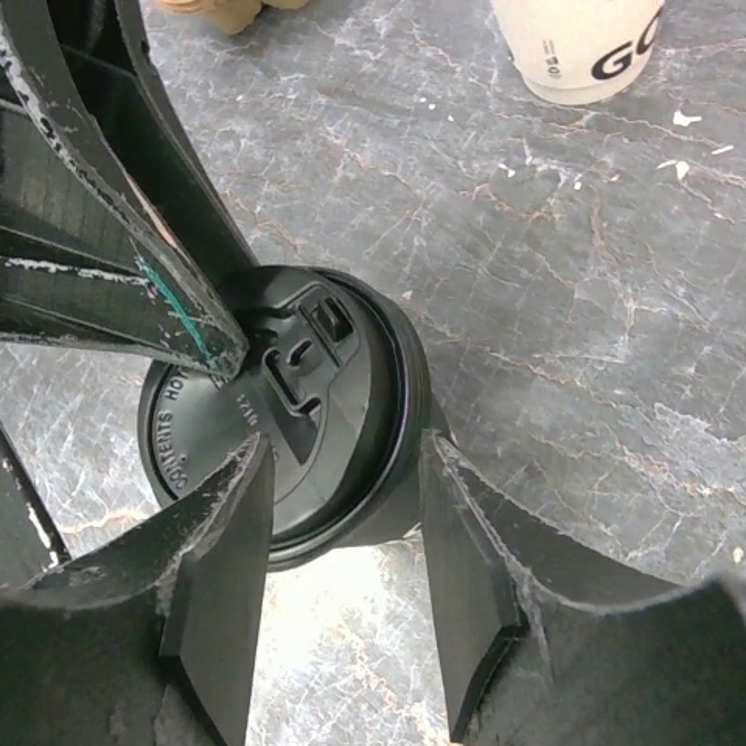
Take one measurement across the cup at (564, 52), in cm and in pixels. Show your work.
True span ~ 5.9 cm
Edges: (512, 52), (650, 52)
Apparent span = 650 - 512 = 138 px
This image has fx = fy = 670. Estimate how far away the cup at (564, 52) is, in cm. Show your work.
Distance from the camera = focal length * true span / apparent span = 670 * 5.9 / 138 = 28.6 cm
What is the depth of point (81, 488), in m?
0.351
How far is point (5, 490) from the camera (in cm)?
36.8
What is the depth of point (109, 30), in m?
0.176
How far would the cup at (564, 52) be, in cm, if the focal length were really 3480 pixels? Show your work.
Distance from the camera = focal length * true span / apparent span = 3480 * 5.9 / 138 = 148.8 cm
